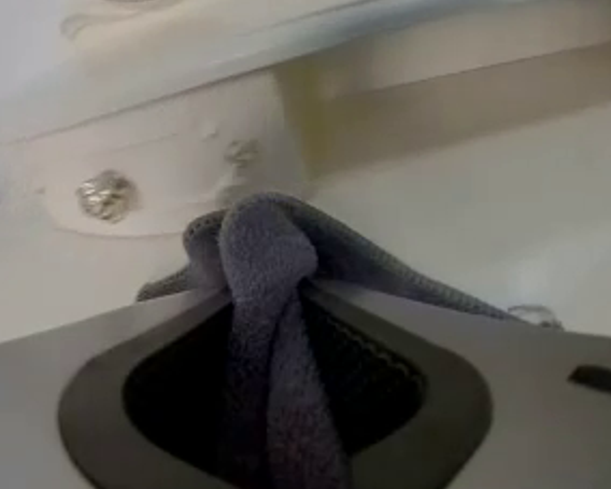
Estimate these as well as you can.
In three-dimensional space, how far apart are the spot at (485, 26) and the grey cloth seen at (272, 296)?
Roughly 220 millimeters.
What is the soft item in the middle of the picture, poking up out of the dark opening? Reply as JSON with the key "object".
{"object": "cloth"}
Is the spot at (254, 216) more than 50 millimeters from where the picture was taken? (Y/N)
Y.
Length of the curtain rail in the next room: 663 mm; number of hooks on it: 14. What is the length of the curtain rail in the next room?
The curtain rail in the next room is 663 mm long.
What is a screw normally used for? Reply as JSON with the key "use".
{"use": "fastening things together"}
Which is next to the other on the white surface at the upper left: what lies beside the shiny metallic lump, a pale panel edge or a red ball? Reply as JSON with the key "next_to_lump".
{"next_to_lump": "pale panel edge"}
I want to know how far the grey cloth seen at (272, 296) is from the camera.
I'd estimate 108 millimeters.
